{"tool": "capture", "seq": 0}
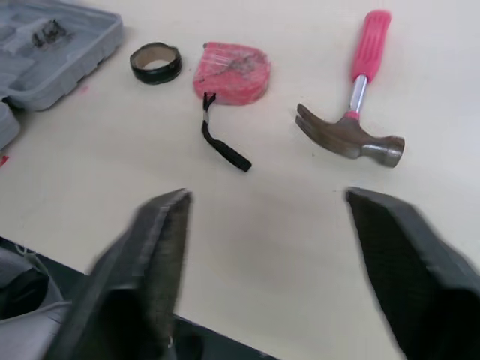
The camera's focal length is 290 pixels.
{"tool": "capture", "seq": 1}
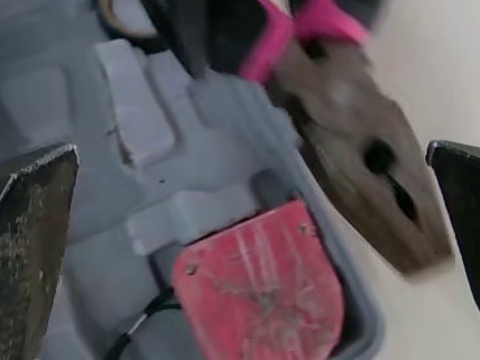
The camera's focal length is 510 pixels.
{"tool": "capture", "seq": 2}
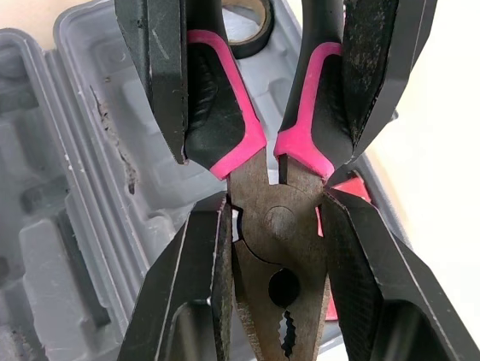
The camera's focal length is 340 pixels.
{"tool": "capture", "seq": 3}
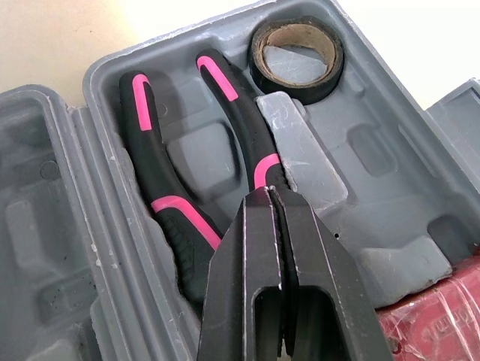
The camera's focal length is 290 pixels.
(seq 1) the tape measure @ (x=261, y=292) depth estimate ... 19.1 cm.
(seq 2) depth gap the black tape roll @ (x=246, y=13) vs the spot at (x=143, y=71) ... 11.0 cm.
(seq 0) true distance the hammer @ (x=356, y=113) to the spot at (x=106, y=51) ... 22.6 cm.
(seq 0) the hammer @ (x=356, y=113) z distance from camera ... 20.7 cm.
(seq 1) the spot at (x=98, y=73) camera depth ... 21.3 cm.
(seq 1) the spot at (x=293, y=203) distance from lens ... 20.5 cm.
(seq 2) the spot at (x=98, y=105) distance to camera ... 17.0 cm.
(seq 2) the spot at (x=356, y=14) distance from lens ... 9.1 cm.
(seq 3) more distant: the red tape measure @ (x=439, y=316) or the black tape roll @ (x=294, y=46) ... The black tape roll.
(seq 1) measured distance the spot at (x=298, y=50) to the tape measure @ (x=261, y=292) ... 9.5 cm.
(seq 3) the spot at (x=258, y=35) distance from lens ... 13.4 cm.
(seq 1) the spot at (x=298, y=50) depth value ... 13.1 cm.
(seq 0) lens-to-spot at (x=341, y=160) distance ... 19.7 cm.
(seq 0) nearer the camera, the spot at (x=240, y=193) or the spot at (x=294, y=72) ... The spot at (x=240, y=193).
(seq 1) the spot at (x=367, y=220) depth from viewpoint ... 12.2 cm.
